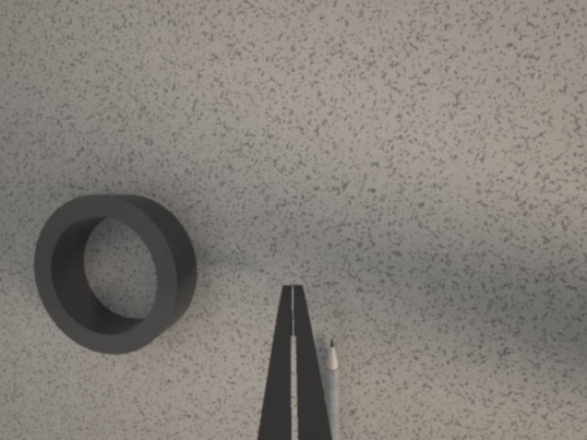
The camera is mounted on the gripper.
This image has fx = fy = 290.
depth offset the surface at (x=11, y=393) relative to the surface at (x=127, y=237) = 3 cm.
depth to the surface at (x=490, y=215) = 16 cm.
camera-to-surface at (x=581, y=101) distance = 15 cm.
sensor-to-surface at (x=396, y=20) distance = 16 cm.
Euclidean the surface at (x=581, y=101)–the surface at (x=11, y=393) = 44 cm.
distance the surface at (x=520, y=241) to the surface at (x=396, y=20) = 14 cm.
